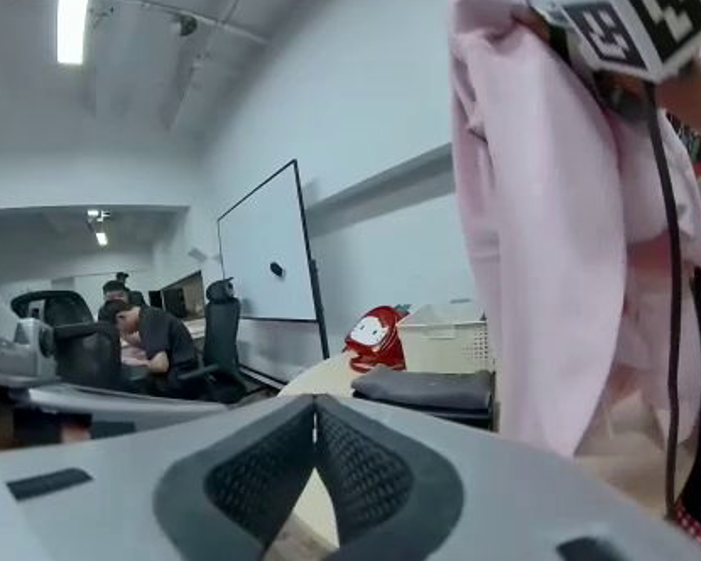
- The surface at (129,166) is how far from the camera?
A) 3.55 m
B) 1.98 m
- B)
- In terms of depth, which comes first from the camera: the surface at (154,174) or the surface at (267,286)?
A) the surface at (267,286)
B) the surface at (154,174)
- A)
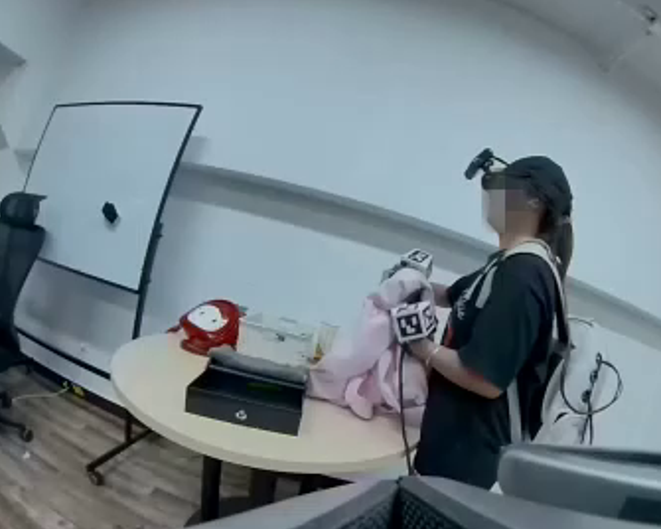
- The surface at (482,85) is how far from the camera?
A) 1.35 m
B) 0.85 m
C) 2.16 m
D) 0.53 m
- A)
- In terms of depth, which comes first from the camera: the surface at (190,101) or the surface at (304,338)?
A) the surface at (304,338)
B) the surface at (190,101)
- A)
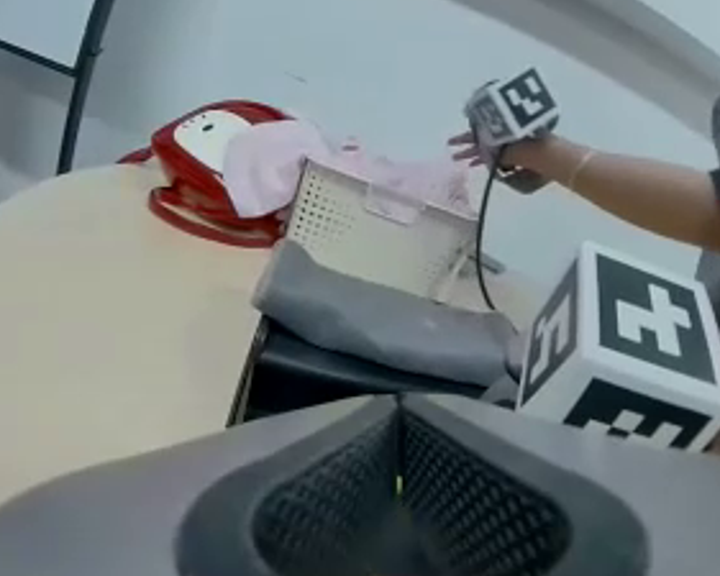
- The surface at (226,16) is how far from the camera?
A) 0.82 m
B) 0.43 m
- A)
- In terms of depth, which comes first from the camera: the surface at (580,57) or the surface at (365,241)?
A) the surface at (365,241)
B) the surface at (580,57)
- A)
